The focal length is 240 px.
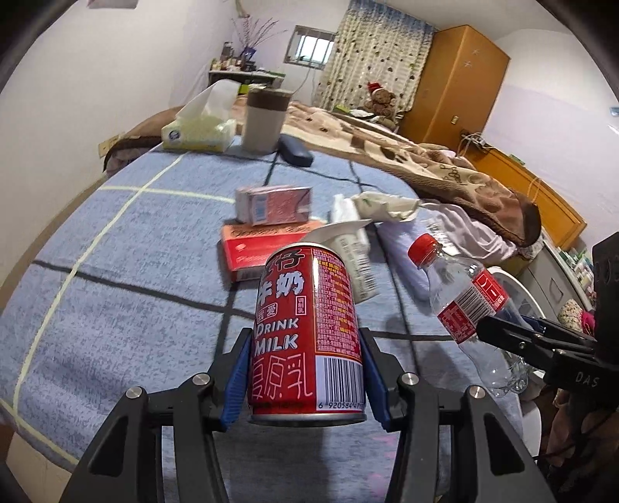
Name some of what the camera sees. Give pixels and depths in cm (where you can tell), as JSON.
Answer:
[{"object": "wooden wardrobe", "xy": [453, 80]}, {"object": "teddy bear", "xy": [381, 99], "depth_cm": 205.0}, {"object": "red milk can", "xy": [307, 332], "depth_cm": 8.9}, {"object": "small pink carton", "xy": [275, 205], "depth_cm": 23.0}, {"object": "flat red box", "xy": [251, 248], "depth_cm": 20.9}, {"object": "blue blanket", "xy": [115, 271], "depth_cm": 16.6}]

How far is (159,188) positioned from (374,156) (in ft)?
2.80

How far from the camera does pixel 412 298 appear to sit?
0.24m

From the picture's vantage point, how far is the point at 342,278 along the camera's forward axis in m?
0.12

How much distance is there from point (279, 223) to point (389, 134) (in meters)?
1.62

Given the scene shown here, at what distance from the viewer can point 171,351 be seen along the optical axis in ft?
0.46

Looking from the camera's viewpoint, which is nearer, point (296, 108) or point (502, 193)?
point (502, 193)

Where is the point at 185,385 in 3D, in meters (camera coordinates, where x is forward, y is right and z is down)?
(0.070, -0.044, 0.041)

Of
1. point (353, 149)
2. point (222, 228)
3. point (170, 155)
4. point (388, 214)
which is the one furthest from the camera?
point (353, 149)

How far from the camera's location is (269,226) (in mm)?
236

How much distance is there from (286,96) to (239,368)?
459 mm

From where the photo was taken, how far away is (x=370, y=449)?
0.12 meters

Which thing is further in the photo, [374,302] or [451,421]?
[374,302]

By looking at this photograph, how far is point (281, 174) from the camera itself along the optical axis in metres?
0.37

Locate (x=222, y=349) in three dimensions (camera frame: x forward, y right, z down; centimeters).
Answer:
(15.5, -6.0, 5.5)

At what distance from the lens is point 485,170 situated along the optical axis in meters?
1.43

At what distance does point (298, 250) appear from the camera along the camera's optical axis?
12.0cm

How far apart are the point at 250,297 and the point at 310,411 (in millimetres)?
134
